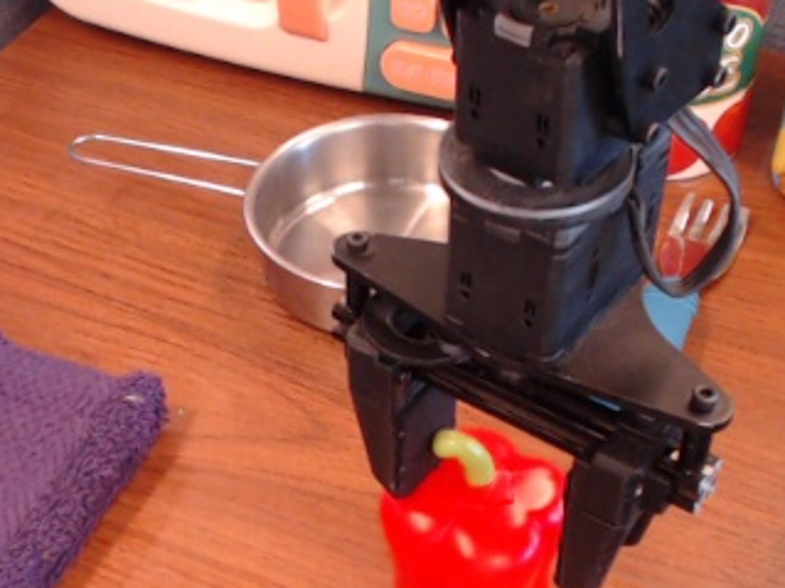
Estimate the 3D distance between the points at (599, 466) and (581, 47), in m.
0.095
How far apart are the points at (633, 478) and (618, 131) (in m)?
0.076
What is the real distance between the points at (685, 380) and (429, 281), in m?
0.063
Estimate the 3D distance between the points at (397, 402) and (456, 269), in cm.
5.0
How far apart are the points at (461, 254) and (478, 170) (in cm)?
2.5
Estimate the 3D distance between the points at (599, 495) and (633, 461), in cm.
1.2
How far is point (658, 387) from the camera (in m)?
0.317
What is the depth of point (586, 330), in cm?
33.0
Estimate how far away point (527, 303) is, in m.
0.313
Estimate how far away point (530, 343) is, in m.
0.320
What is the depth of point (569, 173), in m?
0.288
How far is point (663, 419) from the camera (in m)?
0.313
